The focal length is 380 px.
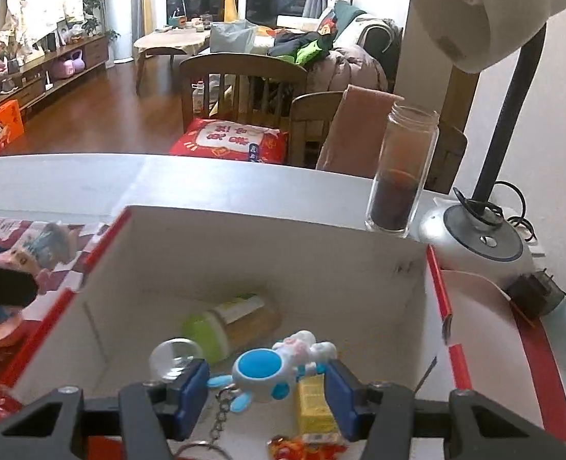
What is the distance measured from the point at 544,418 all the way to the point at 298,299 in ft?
0.951

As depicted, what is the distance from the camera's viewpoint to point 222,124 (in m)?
1.221

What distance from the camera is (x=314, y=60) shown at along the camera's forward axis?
1.713m

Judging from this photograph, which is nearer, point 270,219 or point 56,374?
point 56,374

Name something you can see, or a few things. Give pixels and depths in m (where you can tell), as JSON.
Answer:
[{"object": "glass jar", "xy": [402, 169]}, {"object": "red-orange trinket", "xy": [307, 452], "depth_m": 0.241}, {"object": "green-capped bottle", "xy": [233, 321], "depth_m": 0.309}, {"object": "desk lamp", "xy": [482, 236], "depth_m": 0.472}, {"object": "box", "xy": [277, 256], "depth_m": 0.343}, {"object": "plug adapter", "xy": [533, 295], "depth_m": 0.379}]

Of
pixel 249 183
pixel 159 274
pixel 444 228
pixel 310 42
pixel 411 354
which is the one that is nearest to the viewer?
pixel 411 354

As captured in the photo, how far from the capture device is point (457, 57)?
0.311 m

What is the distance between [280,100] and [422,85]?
81.2 centimetres

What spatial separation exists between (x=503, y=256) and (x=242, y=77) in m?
1.592

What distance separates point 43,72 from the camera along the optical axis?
2864 millimetres

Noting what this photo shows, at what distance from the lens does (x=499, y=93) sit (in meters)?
0.795

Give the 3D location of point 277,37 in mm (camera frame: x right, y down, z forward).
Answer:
(-26, -1319, 2367)

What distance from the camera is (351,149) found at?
0.943m

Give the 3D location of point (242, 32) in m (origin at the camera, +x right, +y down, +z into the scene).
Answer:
(-0.242, -1.272, 2.205)

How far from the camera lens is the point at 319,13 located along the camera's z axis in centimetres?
409.9

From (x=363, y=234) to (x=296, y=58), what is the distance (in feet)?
5.422

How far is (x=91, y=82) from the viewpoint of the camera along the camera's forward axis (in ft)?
11.663
